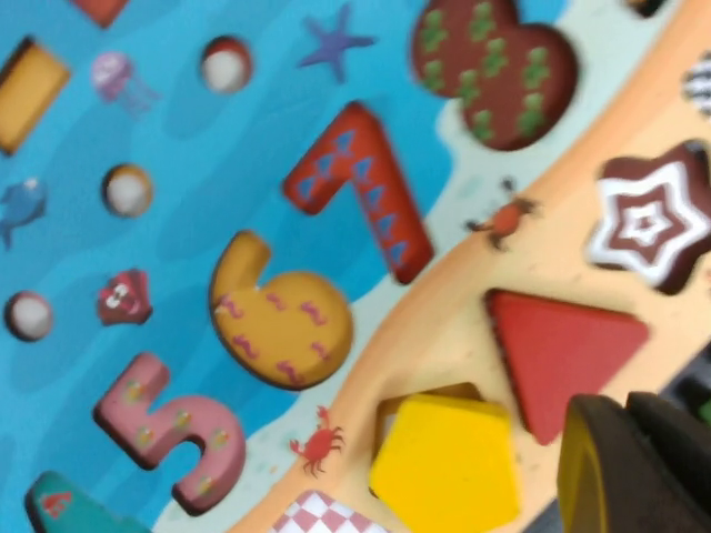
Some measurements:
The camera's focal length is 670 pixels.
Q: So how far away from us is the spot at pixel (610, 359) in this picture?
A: Roughly 14.9 cm
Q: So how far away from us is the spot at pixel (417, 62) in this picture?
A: Roughly 14.9 cm
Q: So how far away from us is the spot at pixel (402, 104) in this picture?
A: Roughly 15.0 cm
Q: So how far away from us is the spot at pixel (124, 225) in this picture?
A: Roughly 15.5 cm
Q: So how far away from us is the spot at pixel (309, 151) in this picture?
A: Roughly 15.2 cm
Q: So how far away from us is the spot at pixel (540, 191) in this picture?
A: Roughly 15.0 cm
